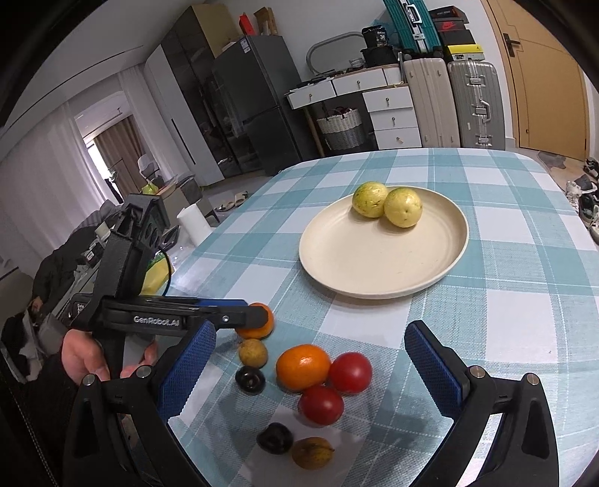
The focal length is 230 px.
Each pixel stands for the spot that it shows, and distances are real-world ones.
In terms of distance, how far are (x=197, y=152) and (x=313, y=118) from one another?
195.7 cm

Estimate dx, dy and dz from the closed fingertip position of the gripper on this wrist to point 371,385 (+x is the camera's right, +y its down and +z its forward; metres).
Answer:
(0.050, 0.069, 0.038)

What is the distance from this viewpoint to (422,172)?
0.407 metres

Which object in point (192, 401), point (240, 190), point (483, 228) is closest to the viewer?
point (192, 401)

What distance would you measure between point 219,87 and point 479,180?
2.914 meters

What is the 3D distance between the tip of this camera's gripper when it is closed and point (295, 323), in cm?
12.3

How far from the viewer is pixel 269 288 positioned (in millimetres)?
303

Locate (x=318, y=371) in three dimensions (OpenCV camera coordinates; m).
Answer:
(0.007, 0.087, 0.162)

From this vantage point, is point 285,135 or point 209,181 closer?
point 285,135

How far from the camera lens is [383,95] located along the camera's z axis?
141.5 cm

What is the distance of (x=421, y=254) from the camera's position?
0.248 meters

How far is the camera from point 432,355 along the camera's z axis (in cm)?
8.1

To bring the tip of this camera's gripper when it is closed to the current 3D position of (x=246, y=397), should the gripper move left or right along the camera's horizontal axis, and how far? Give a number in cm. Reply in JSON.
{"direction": "left", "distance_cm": 6.4}

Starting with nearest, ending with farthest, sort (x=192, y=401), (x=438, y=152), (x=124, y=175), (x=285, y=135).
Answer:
1. (x=192, y=401)
2. (x=438, y=152)
3. (x=285, y=135)
4. (x=124, y=175)

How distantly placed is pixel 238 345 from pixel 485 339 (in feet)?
0.853

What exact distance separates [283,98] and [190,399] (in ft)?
7.750

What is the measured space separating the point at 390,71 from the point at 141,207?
6.322 feet

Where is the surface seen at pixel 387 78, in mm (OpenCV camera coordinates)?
(600, -1399, 1296)

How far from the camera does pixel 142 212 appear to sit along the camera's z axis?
14.8 centimetres

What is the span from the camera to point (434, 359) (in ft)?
0.256

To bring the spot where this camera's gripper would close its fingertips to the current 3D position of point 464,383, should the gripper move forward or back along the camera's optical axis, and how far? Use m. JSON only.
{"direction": "back", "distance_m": 0.070}

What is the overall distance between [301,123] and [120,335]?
7.821ft

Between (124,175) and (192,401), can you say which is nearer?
(192,401)

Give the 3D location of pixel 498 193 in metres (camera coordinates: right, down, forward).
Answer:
(0.322, -0.112, 0.283)

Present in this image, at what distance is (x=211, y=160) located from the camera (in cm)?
291.3

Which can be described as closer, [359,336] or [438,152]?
[359,336]

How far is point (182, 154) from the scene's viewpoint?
119.23 inches
